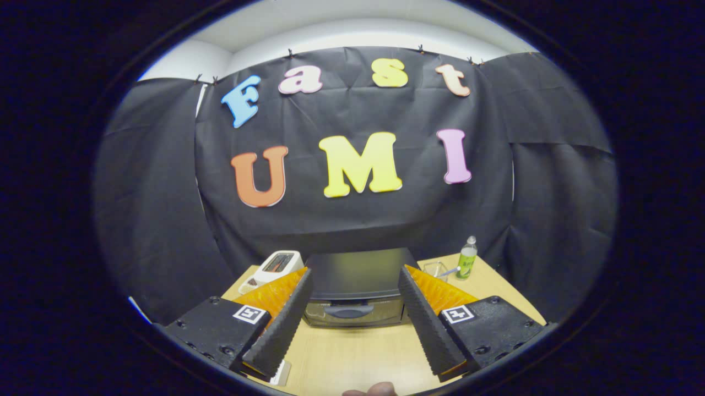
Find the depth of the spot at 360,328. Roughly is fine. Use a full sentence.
The spot at 360,328 lies at roughly 381 mm from the camera.
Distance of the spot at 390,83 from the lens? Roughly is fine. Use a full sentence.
The spot at 390,83 lies at roughly 729 mm from the camera.
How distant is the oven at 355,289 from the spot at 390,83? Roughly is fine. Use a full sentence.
The estimated distance from the oven at 355,289 to the spot at 390,83 is 1031 mm.
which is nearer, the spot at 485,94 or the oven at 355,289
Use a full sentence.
Between the spot at 485,94 and the oven at 355,289, the one closer to the camera is the oven at 355,289.
